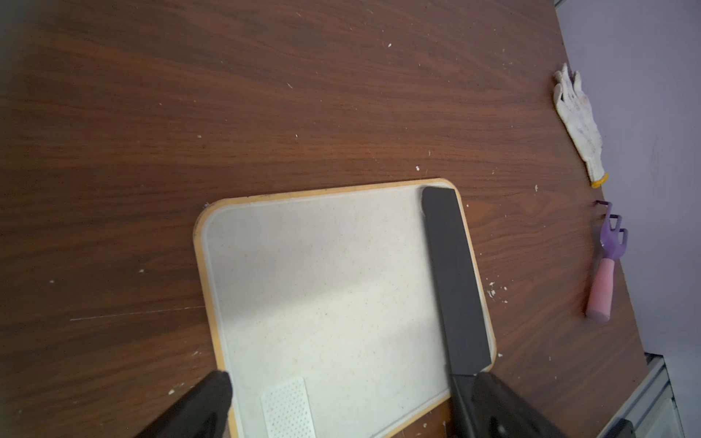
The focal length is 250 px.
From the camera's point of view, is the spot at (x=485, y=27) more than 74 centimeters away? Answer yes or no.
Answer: No
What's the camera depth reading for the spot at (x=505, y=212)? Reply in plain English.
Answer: 31.6 centimeters from the camera.
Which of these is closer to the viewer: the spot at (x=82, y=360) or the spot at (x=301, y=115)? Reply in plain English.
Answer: The spot at (x=82, y=360) sits closer.
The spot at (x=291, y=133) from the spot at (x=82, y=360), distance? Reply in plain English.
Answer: It's about 18.8 centimeters.
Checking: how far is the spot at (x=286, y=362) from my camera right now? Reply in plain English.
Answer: Roughly 17.6 centimeters from the viewpoint.
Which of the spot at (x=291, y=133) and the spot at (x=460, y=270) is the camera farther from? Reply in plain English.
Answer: the spot at (x=460, y=270)
